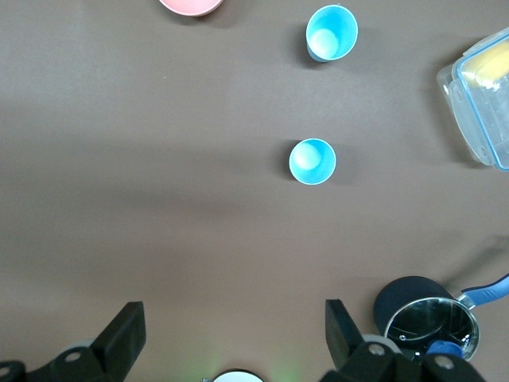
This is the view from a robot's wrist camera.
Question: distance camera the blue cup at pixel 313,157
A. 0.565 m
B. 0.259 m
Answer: A.

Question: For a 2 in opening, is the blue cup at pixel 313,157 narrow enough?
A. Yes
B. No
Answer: B.

